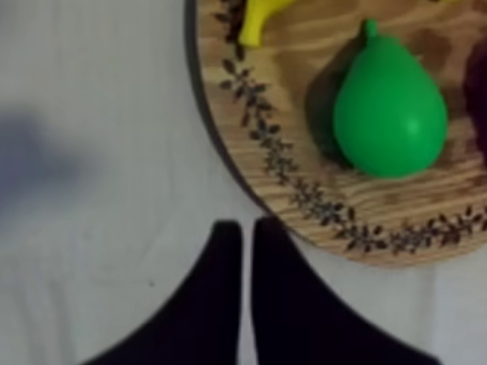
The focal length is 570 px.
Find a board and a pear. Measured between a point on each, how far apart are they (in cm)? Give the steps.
Board: at (259, 118), depth ≈ 34.5 cm
Pear: at (387, 115), depth ≈ 31.7 cm
Gap in the image plane ≈ 7.2 cm
Depth gap = 34.5 − 31.7 = 2.8 cm
Straight-line distance = √(gap in the image plane² + depth gap²) = √(7.2² + 2.8²) = 7.7 cm
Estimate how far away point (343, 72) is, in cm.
36.5
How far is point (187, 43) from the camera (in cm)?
33.7
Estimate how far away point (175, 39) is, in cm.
33.4
